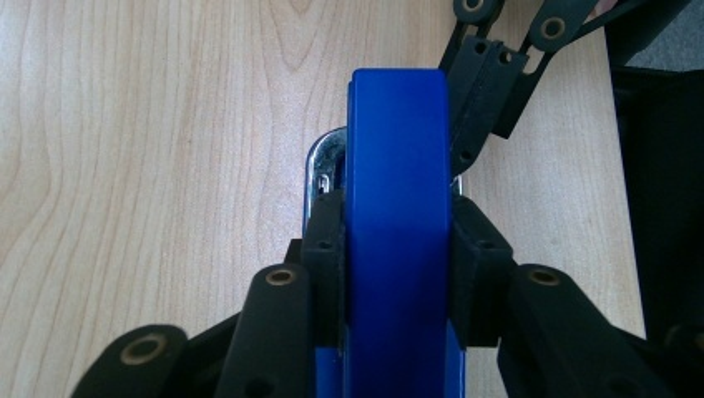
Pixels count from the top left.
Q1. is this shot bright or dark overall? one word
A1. Bright

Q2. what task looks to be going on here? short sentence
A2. The gripper is grasping the blue object on the table.

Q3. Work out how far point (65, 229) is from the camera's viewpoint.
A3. 5.4 inches.

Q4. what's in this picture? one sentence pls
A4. A black gripper is closed around a blue stapler-like object on a light wood-grain table, with another black jointed linkage near the top right.

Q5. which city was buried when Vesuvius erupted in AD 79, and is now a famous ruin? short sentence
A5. Pompeii was buried by the eruption of Vesuvius.

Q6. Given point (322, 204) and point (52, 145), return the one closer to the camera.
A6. Point (322, 204).

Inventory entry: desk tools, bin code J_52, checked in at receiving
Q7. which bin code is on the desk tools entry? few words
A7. Bin code J_52

